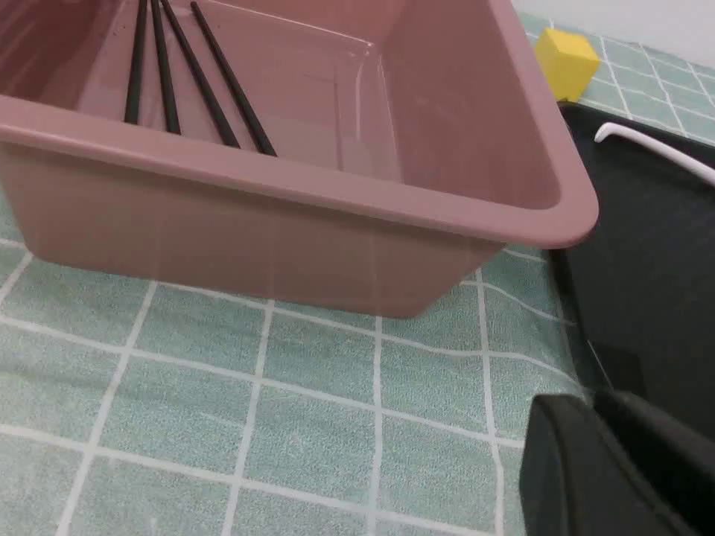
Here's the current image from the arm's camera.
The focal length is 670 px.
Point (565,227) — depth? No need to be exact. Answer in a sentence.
The camera is separated from point (565,227) by 23 centimeters.

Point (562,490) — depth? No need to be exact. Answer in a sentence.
The camera is separated from point (562,490) by 10 centimeters.

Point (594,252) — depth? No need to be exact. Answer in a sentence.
The camera is separated from point (594,252) by 33 centimeters.

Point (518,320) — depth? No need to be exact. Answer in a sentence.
The camera is separated from point (518,320) by 32 centimeters.

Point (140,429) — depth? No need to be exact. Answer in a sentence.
The camera is separated from point (140,429) by 22 centimeters.

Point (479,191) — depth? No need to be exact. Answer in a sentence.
The camera is separated from point (479,191) by 29 centimeters.

